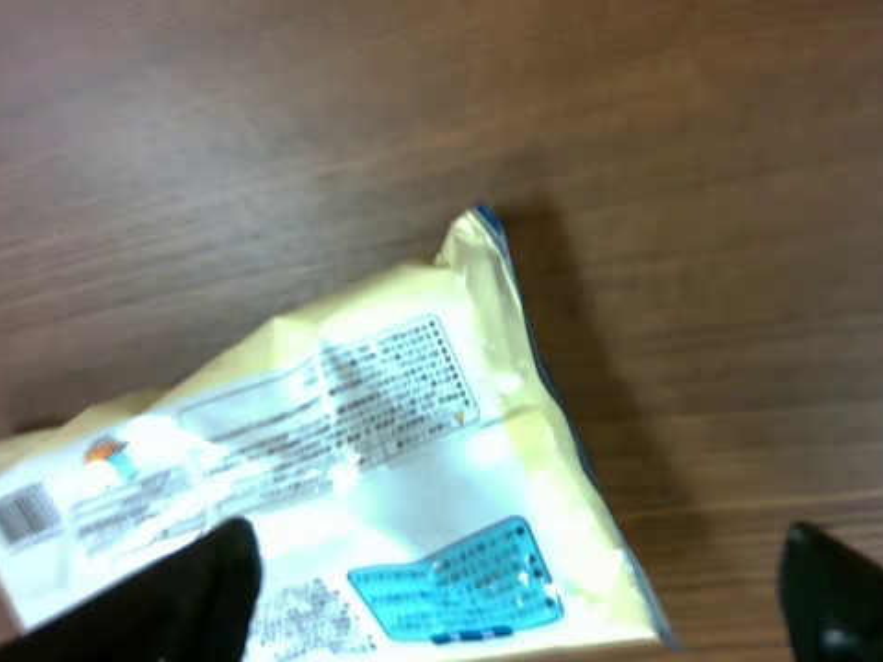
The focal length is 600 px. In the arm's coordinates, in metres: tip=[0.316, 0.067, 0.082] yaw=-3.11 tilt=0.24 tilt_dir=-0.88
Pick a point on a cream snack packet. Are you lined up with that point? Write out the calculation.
Cream snack packet: at (370, 433)
Spot straight below the gripper: (566, 371)
Error right in the image ≈ -0.053 m
Error up in the image ≈ -0.012 m
Image right, in the arm's axes = (cos(yaw), sin(yaw)) = (cos(-3.11), sin(-3.11)) = (-1.000, -0.032)
Image up, in the arm's axes = (-sin(yaw), cos(yaw)) = (0.032, -1.000)
Move = error right · image right + error up · image up = -0.053 · (-1.000, -0.032) + (-0.012) · (0.032, -1.000) = (0.053, 0.014) m
Goal = tip + move = (0.316, 0.067) + (0.053, 0.014) = (0.369, 0.081) m
Length of the move = √(0.053² + 0.014²) = 0.055 m
Lined up (within 0.02 m)? 0.055 ≥ 0.02, so no
